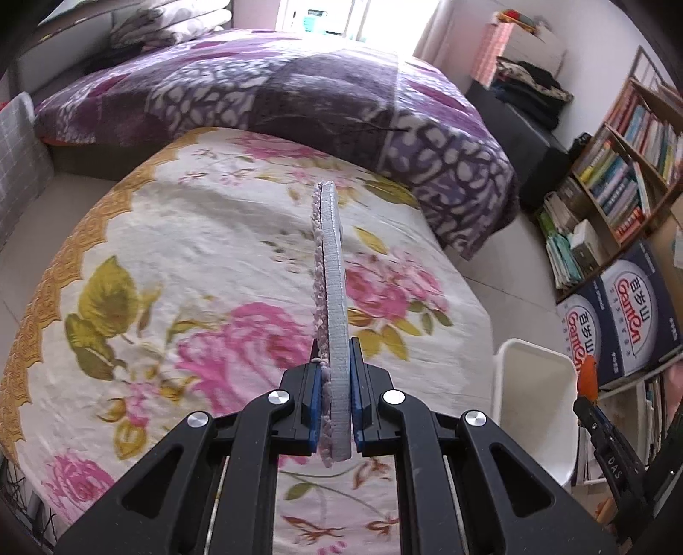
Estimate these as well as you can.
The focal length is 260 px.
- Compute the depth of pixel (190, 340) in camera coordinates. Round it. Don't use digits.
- nine inches
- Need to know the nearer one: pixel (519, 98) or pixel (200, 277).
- pixel (200, 277)
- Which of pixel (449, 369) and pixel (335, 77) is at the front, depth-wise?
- pixel (449, 369)
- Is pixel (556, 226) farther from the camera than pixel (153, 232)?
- yes
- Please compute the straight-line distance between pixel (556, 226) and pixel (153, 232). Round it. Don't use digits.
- fifty-one inches
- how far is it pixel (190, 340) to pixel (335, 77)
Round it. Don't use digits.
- twenty-two inches
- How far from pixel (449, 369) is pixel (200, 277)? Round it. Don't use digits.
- eleven inches
